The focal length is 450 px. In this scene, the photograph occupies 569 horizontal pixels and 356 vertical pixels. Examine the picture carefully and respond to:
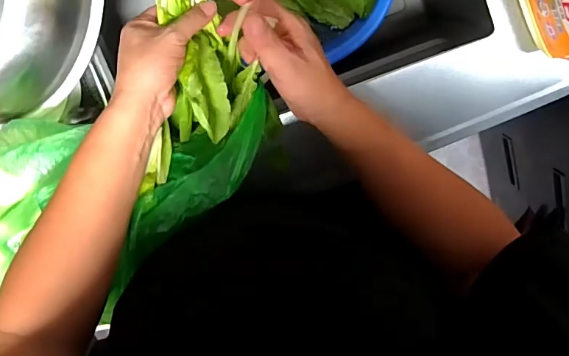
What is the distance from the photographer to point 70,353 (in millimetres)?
308

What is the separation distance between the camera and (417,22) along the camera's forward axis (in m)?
0.661

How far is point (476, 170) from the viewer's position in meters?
1.408

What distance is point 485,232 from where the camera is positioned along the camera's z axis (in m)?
0.351

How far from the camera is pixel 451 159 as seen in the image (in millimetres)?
1417

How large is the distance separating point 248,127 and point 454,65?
10.11 inches

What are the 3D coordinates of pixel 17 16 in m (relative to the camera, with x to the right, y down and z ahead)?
(-0.266, -0.163, 0.378)

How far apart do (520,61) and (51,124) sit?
577 mm

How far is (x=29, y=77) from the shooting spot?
1.458 feet

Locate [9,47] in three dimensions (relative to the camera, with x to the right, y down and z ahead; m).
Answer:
(-0.280, -0.133, 0.388)

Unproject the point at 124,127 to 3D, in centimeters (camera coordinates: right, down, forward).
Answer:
(-13.6, -4.2, 36.6)

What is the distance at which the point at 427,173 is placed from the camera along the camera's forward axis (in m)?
0.390

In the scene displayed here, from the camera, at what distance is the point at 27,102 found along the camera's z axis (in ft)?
1.583

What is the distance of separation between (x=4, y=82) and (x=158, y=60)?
0.196 meters

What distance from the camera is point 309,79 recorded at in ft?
1.253
